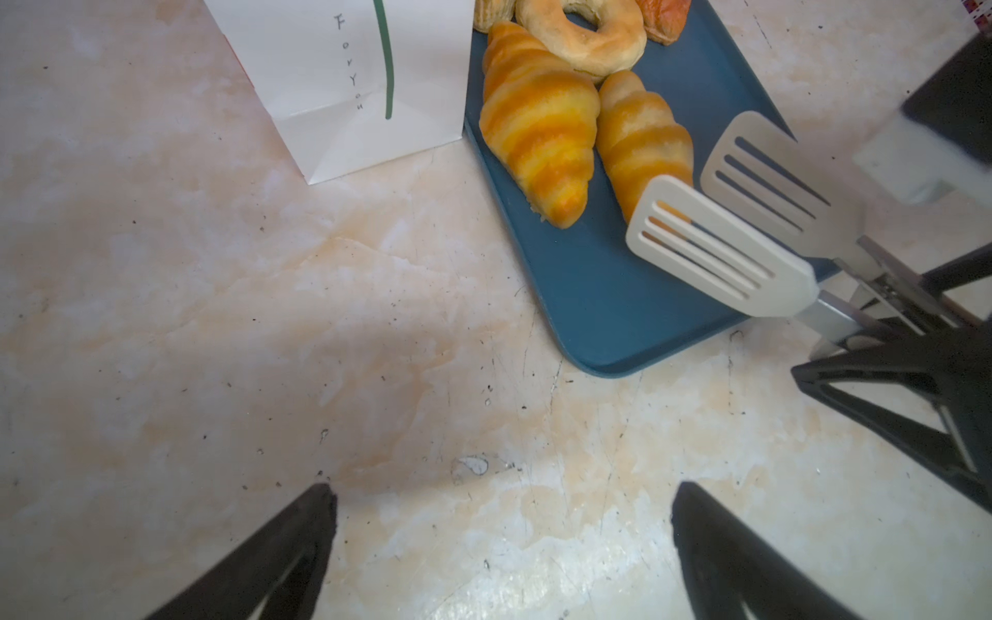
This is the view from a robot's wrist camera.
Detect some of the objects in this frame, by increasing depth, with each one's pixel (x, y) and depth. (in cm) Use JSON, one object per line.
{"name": "white paper bag", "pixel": [347, 86], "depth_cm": 17.8}
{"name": "croissant", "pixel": [539, 114], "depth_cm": 21.4}
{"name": "croissant", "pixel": [639, 139], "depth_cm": 23.5}
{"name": "blue tray", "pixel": [612, 312], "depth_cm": 23.7}

